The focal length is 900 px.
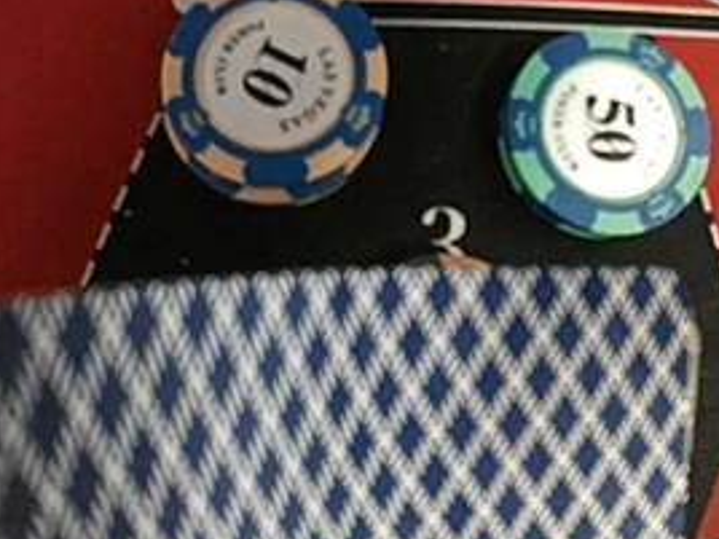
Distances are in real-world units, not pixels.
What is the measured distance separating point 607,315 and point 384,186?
10.6cm

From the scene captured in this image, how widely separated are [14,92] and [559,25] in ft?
0.356

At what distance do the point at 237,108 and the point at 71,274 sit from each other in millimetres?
44

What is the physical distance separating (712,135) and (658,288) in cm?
10.7

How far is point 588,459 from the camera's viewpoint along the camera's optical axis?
0.063 m

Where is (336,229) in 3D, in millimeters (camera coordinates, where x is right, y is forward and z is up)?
(-4, 166, 7)

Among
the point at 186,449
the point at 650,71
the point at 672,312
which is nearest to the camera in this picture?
the point at 186,449

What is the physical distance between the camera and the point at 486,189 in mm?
168

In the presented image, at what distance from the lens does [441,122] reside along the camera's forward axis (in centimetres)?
16.9

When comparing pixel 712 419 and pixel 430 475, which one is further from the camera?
pixel 712 419

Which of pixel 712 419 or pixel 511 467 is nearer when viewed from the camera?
pixel 511 467

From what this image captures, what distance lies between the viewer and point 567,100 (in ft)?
0.524

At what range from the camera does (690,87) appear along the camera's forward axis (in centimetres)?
16.1

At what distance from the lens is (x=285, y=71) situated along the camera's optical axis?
0.155 m

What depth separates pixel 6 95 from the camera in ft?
0.543

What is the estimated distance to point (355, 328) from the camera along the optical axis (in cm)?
5.3

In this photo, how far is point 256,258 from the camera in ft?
0.540

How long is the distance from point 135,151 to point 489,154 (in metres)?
0.067

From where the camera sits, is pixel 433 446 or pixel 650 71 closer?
pixel 433 446

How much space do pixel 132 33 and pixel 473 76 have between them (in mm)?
67

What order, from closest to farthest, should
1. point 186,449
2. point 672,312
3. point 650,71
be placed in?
point 186,449 < point 672,312 < point 650,71

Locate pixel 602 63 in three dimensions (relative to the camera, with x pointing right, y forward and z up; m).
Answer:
(0.045, 0.161, 0.038)

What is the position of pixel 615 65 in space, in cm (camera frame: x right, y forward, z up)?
(4.8, 16.1, 3.8)
